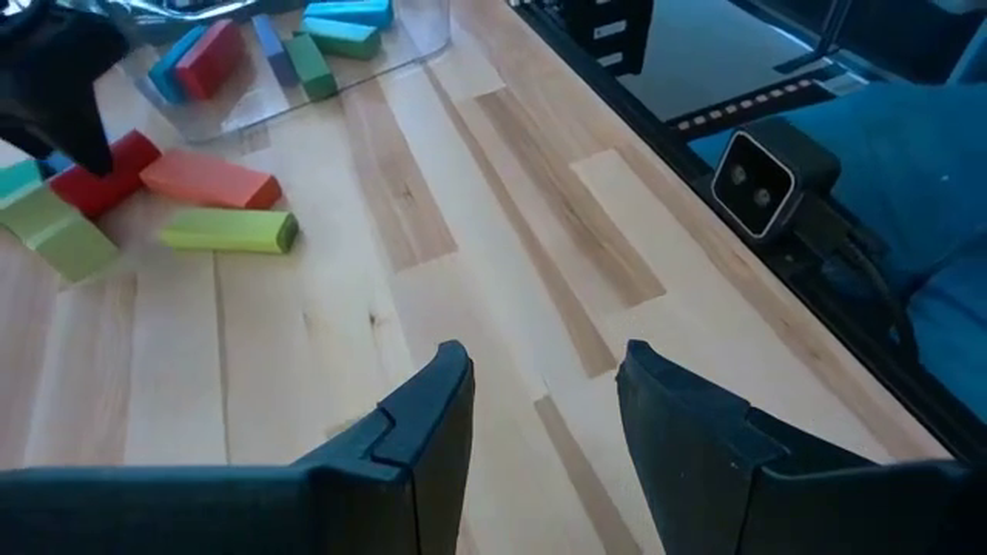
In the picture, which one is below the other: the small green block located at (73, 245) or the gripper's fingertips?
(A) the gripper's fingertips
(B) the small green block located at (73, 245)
(A) the gripper's fingertips
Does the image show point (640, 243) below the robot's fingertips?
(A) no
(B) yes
(A) no
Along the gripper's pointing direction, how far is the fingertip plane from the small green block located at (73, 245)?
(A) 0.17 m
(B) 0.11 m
(A) 0.17 m
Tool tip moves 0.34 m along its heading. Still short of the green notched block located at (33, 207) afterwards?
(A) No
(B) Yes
(A) No
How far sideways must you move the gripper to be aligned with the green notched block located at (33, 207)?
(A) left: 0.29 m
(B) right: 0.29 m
(A) left: 0.29 m
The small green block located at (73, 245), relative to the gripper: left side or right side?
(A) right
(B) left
(B) left
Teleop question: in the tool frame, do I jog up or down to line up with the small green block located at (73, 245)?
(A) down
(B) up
(A) down
